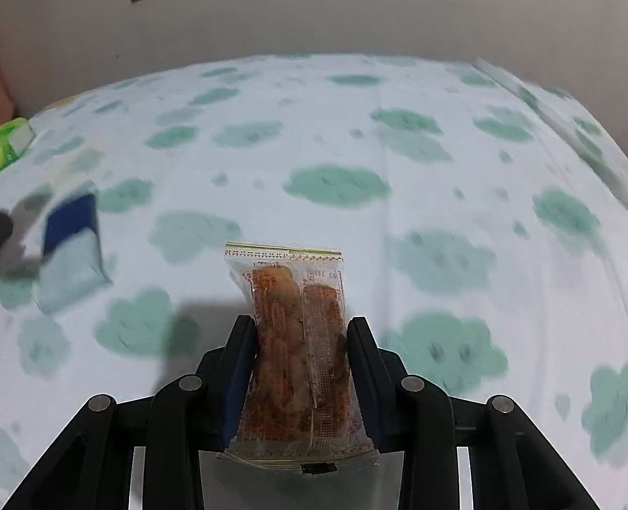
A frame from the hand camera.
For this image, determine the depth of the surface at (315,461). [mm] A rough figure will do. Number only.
92

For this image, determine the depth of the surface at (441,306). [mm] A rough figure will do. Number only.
150

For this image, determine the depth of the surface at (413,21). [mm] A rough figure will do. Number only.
801

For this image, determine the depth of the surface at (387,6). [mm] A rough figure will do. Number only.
780

